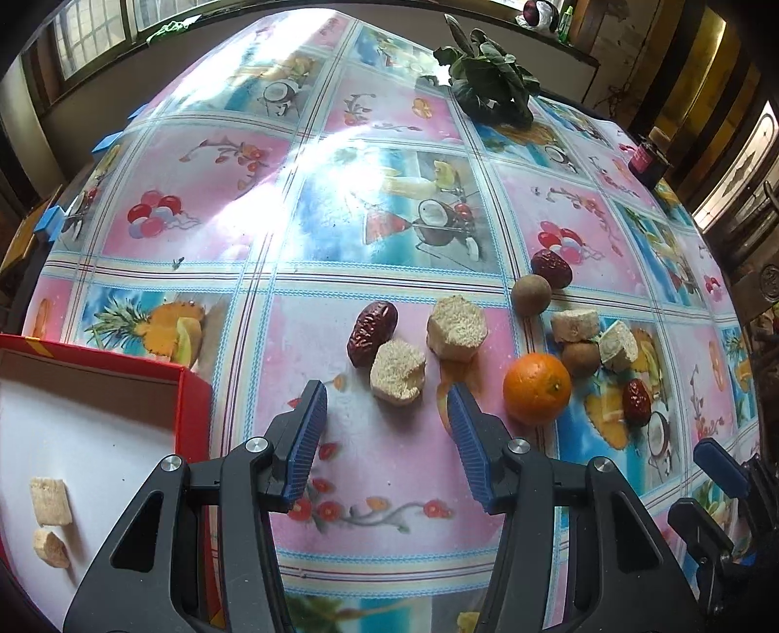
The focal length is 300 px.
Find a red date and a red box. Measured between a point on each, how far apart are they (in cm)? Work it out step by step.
Red date: at (371, 332), depth: about 13.0 cm
Red box: at (193, 414), depth: about 10.0 cm
Difference in the image plane: about 8.0 cm
Depth difference = 13.0 - 10.0 = 3.0 cm
Straight-line distance = sqrt(difference in the image plane^2 + depth difference^2) = sqrt(8.0^2 + 3.0^2) = 8.5 cm
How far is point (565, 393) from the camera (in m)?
0.112
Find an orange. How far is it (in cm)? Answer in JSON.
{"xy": [537, 388], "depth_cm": 11.3}
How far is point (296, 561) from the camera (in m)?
0.093
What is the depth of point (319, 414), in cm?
10.9
